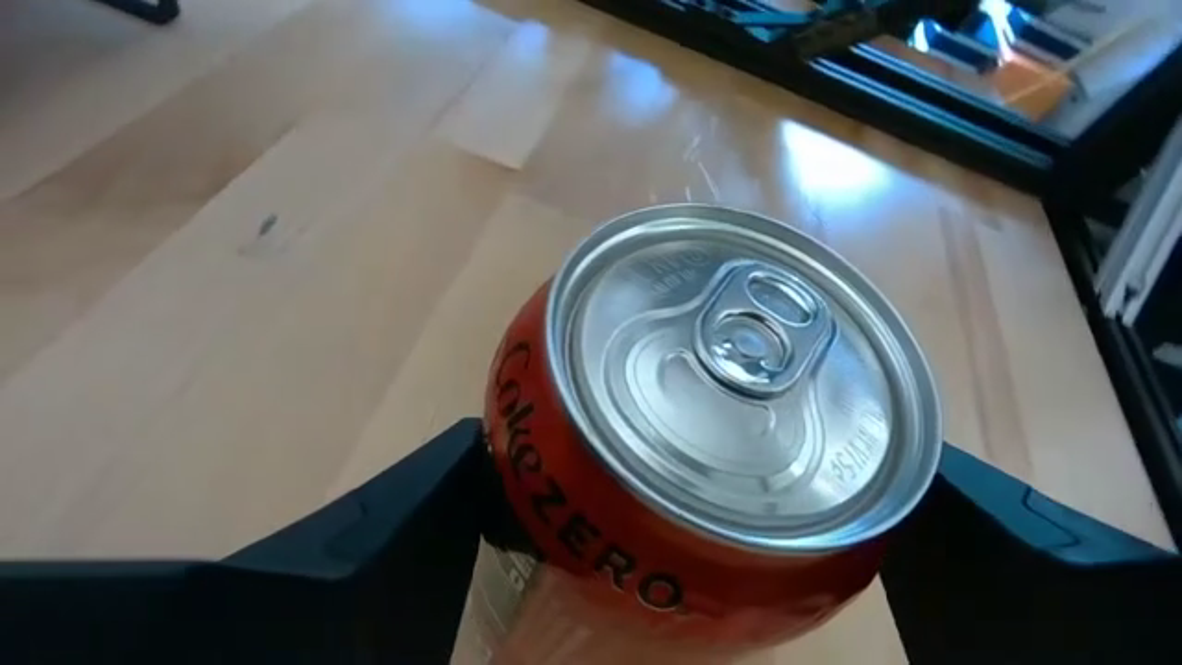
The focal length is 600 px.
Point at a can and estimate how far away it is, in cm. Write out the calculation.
Pixel: (711, 407)
Opposite edges: (488, 434), (940, 434)
Apparent size = 940 − 488 = 452 px
Physical size ≈ 6.2 cm
Distance from the camera = focal length × physical size / apparent size = 600 × 6.2 / 452 = 8.2 cm
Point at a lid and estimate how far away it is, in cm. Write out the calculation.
Pixel: (741, 368)
Opposite edges: (596, 233), (889, 525)
Apparent size = √((889 − 596)² + (525 − 233)²) = 414 px
Physical size ≈ 5.5 cm
Distance from the camera = focal length × physical size / apparent size = 600 × 5.5 / 414 = 8.0 cm
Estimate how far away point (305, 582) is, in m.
0.05
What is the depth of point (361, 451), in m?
0.18
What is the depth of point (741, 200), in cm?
31.3
